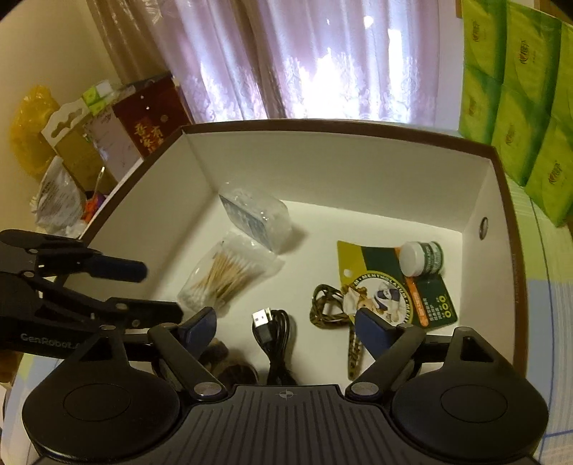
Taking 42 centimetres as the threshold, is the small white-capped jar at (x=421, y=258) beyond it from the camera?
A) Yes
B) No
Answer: B
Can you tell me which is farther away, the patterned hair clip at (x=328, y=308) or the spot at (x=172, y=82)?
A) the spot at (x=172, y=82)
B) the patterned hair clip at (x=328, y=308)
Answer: A
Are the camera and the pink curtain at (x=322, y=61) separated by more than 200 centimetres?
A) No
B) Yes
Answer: A
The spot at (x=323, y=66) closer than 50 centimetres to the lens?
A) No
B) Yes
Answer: A
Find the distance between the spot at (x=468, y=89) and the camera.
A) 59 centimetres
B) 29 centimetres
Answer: B
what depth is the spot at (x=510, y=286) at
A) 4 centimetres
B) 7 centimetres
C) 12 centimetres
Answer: C
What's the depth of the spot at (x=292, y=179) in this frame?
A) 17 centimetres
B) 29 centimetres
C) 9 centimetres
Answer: B
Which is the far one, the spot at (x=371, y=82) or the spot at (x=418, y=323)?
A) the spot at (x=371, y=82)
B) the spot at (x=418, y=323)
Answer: A
